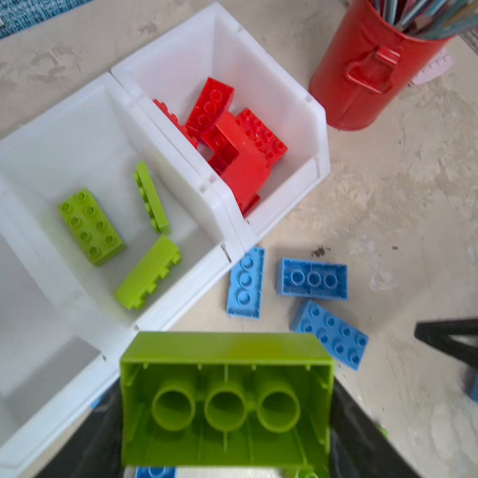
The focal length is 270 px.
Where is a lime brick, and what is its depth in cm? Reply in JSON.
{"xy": [226, 397], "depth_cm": 8.8}
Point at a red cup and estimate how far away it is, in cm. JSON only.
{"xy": [365, 78], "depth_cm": 25.2}
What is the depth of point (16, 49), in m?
0.311
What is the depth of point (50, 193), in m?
0.262
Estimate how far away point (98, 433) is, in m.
0.069
